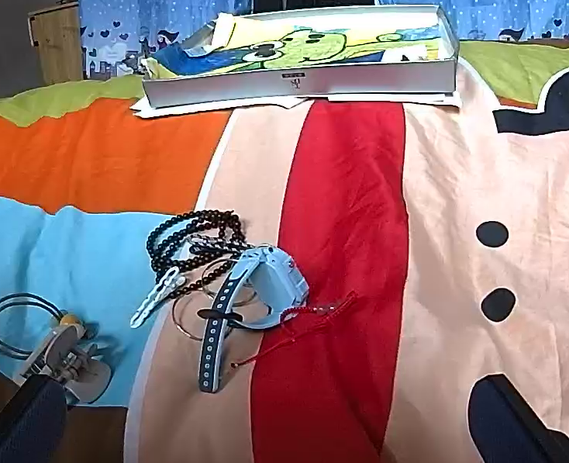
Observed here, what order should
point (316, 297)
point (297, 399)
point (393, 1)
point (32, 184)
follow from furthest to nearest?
1. point (393, 1)
2. point (32, 184)
3. point (316, 297)
4. point (297, 399)

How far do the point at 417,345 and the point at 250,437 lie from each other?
0.114 m

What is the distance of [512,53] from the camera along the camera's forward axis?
0.551 m

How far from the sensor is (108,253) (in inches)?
16.14

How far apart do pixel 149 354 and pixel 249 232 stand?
150 mm

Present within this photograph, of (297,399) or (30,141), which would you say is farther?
(30,141)

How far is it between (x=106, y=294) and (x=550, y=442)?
0.359 meters

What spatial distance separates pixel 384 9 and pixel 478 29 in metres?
0.730

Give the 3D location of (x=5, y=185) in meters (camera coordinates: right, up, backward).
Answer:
(-0.346, 0.059, -0.521)

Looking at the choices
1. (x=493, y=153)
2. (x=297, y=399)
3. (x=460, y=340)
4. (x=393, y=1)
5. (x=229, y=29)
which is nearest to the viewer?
(x=297, y=399)

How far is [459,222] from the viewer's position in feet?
1.291

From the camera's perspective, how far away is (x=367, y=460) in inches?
8.77

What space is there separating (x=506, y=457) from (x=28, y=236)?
1.544 feet

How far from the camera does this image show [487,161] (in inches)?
16.58

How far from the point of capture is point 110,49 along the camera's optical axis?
1.473 meters

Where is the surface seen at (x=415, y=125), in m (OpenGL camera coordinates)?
(0.126, 0.102, -0.439)

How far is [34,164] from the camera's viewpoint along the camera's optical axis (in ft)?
1.812

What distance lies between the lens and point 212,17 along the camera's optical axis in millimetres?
1333

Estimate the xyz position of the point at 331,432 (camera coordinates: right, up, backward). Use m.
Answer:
(0.026, -0.107, -0.239)

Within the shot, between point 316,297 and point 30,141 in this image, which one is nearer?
point 316,297

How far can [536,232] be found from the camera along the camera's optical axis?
37.5cm

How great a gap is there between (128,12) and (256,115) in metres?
1.205

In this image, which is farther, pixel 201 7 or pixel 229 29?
pixel 201 7
